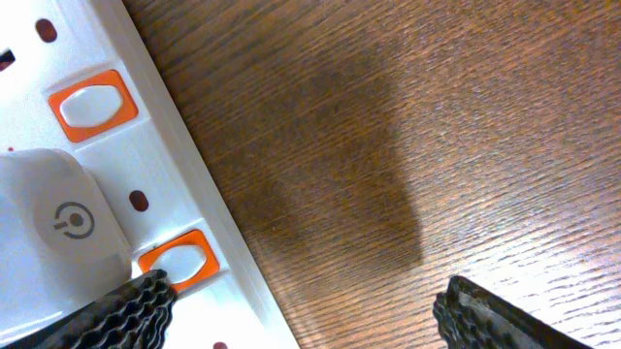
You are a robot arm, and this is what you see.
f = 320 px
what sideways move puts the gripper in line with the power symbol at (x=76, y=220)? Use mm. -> 55 millimeters left
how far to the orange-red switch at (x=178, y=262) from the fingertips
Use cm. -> 4.1 centimeters
